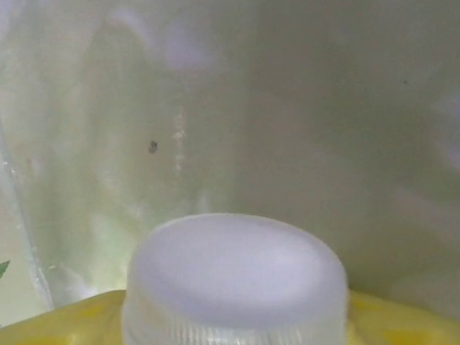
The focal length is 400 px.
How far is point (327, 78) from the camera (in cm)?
7.3
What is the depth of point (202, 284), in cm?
7.8
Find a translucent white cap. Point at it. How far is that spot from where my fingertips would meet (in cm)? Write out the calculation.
Where the fingertips would meet: pixel (227, 306), depth: about 9.3 cm
Translucent white cap: pixel (233, 310), depth: about 7.3 cm
Forward = object depth - fingertip depth = 7.3 - 9.3 = -2.0 cm
Right of the fingertips: about 0.1 cm
Down from the fingertips: about -0.7 cm
Straight-line distance = sqrt(forward^2 + right^2 + down^2) = sqrt((-2.0)^2 + 0.1^2 + (-0.7)^2) = 2.1 cm
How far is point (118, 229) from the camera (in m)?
0.110
